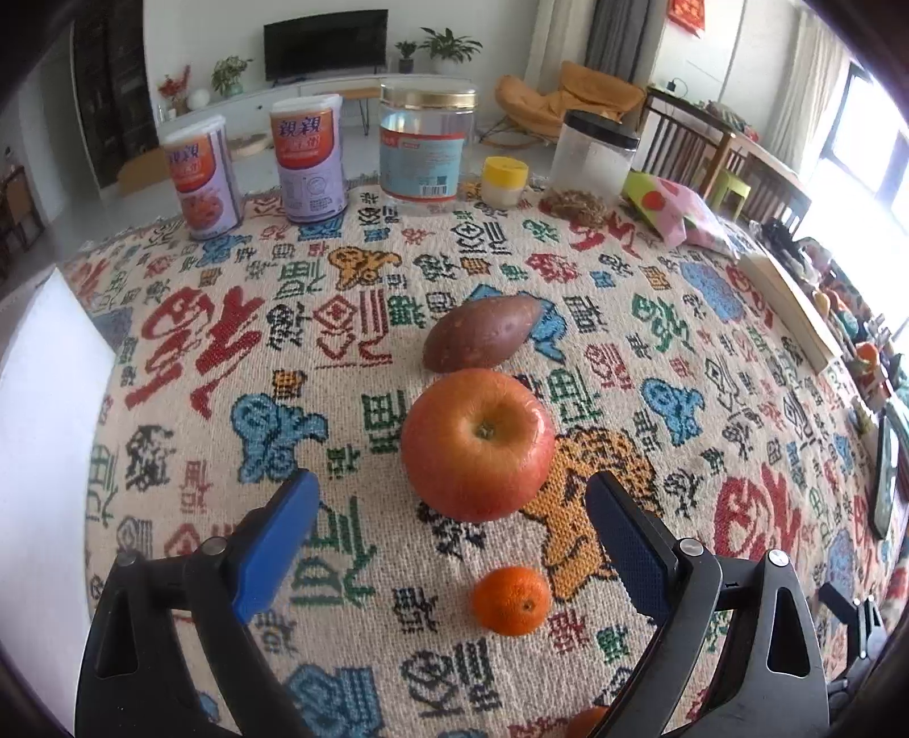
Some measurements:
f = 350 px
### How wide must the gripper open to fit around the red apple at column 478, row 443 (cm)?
Something like 6.2 centimeters.

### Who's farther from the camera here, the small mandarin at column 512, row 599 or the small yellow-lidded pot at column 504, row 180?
The small yellow-lidded pot is the farther one.

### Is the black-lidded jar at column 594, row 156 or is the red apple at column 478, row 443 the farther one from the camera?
The black-lidded jar is more distant.

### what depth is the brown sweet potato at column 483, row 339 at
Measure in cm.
18.6 centimeters from the camera.

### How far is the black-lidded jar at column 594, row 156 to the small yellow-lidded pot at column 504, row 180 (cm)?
The distance is about 9.8 centimeters.

